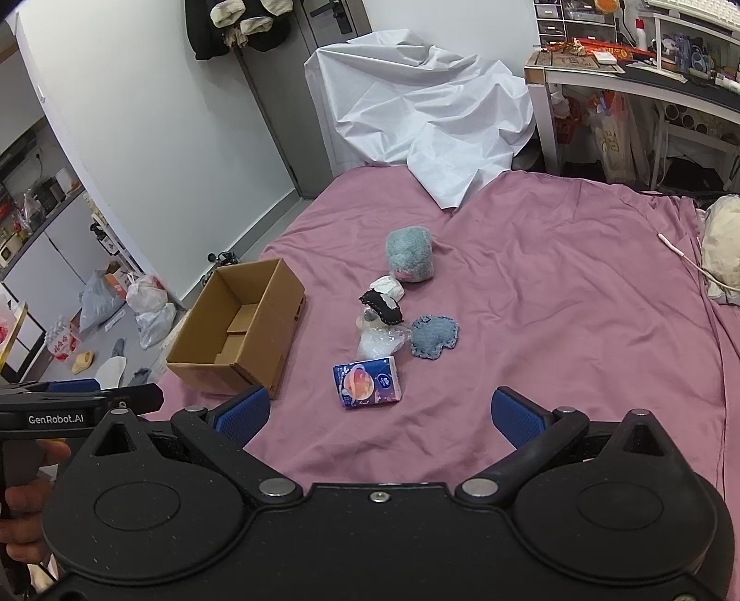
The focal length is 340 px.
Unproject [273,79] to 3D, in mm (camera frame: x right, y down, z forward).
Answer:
(-505, -1082, 1346)

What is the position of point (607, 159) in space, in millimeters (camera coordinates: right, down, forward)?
(646, -411, 755)

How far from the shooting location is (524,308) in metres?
0.420

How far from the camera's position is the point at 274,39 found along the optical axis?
107.0cm

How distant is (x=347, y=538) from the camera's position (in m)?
0.045

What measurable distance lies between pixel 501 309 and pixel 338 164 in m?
0.816

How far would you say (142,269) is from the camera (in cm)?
142.3

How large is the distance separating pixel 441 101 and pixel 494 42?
0.322m

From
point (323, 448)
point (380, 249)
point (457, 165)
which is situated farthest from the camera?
point (457, 165)

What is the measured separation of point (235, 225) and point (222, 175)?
27.2cm

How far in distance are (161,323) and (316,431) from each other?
1.331 meters

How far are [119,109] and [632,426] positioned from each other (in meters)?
1.650

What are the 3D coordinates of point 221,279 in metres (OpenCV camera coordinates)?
(-0.279, -0.045, 0.570)

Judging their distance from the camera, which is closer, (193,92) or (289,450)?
(289,450)

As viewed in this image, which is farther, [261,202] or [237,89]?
[261,202]

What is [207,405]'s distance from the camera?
49.1 cm

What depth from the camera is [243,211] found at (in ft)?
5.363

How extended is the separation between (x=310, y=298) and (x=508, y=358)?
0.339 meters

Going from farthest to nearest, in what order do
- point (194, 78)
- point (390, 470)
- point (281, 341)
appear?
point (194, 78)
point (281, 341)
point (390, 470)

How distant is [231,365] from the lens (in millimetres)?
391

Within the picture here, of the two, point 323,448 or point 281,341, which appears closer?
point 323,448

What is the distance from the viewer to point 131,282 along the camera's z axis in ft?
4.279

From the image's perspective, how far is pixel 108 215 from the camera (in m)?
1.122
